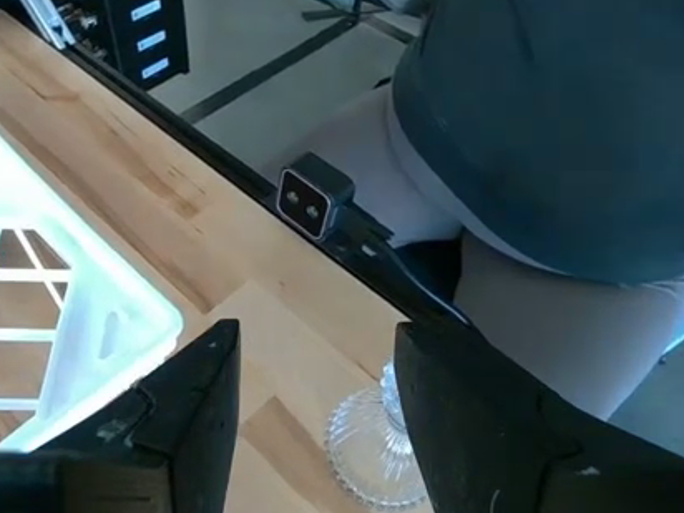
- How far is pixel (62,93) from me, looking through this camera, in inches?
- The camera is 18.3 in from pixel (62,93).
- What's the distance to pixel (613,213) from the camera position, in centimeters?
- I'd estimate 56.0 cm.
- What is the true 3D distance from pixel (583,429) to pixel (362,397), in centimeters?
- Around 27.7 cm.
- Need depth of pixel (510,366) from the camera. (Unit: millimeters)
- Roughly 86 mm from the viewpoint.
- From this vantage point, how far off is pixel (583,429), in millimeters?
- About 68 mm from the camera.
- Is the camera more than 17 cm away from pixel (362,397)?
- Yes.
